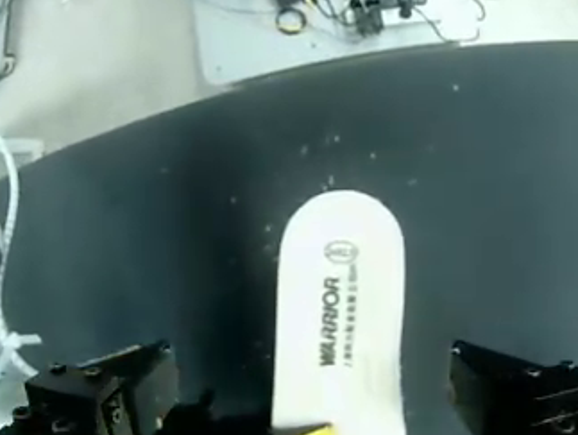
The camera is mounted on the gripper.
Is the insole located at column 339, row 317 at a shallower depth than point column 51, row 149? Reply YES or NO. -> YES
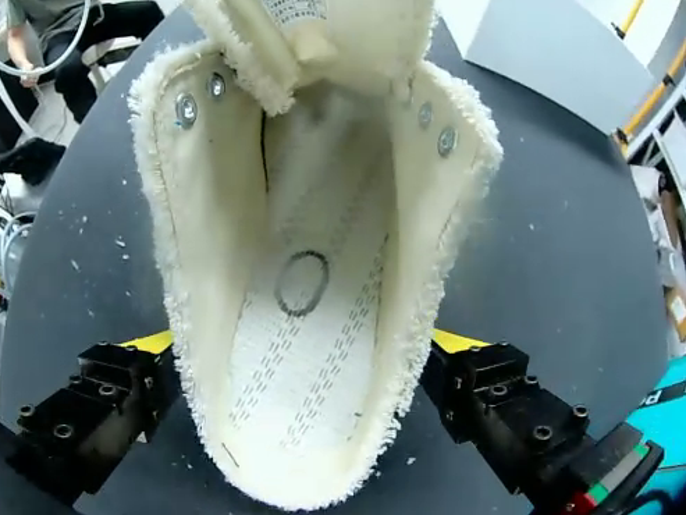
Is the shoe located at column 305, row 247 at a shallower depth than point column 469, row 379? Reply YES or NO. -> NO
